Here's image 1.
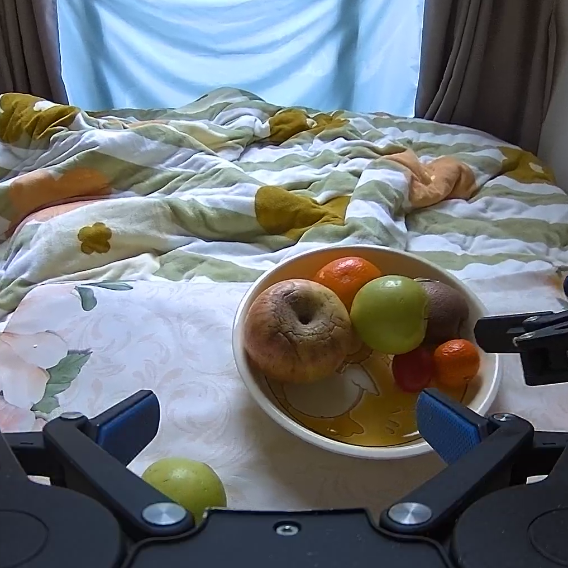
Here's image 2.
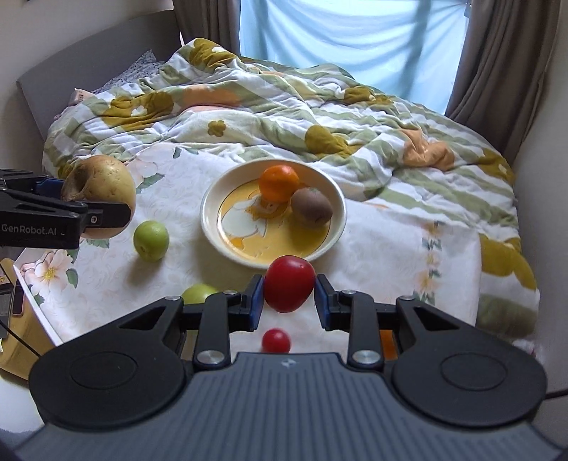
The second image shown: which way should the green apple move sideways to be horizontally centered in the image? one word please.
right
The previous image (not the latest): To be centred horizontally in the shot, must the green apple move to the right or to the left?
left
